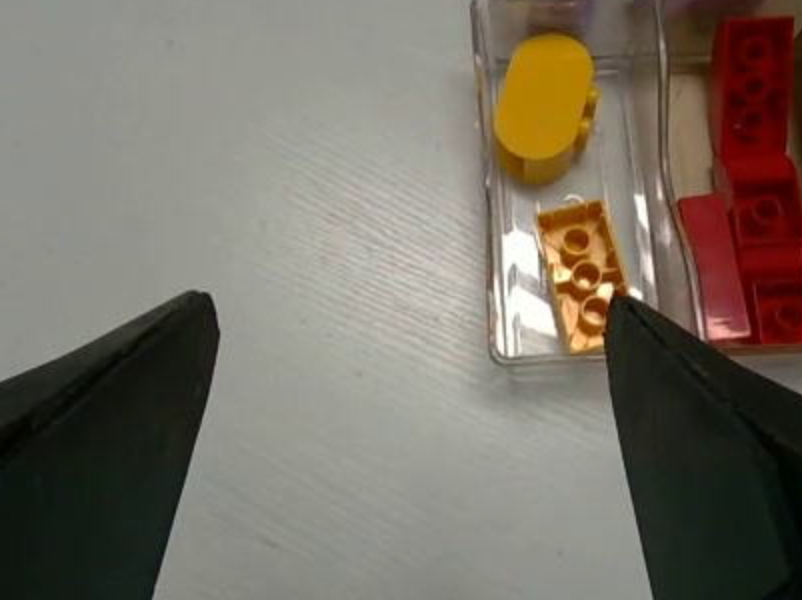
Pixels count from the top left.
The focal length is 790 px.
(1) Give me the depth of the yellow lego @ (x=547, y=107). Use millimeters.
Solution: About 353 millimeters.
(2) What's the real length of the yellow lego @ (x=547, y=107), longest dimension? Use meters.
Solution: Probably 0.069 meters.
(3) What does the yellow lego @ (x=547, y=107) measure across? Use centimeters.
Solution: I'd say 4.3 centimeters.
